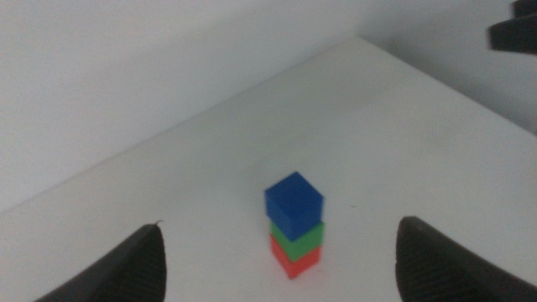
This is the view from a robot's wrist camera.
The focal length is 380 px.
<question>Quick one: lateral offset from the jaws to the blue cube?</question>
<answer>0.025 m to the right</answer>
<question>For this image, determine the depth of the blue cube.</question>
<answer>0.429 m</answer>
